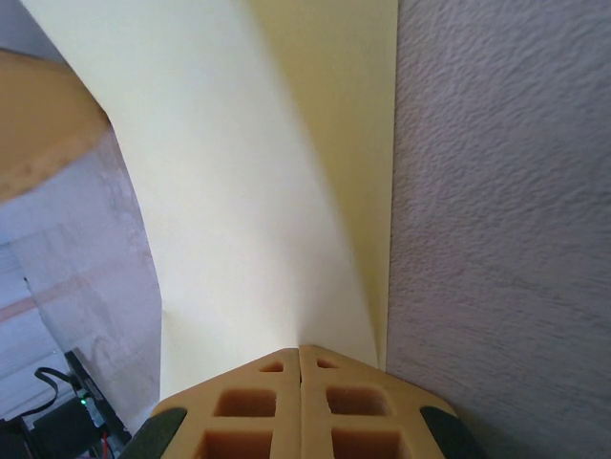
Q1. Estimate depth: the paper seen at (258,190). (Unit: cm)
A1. About 7.6 cm from the camera.

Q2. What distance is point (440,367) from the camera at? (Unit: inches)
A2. It's roughly 2.4 in from the lens.

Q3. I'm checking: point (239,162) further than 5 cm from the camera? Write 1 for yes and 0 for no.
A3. 1

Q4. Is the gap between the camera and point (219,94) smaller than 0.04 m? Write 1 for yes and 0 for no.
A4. 0

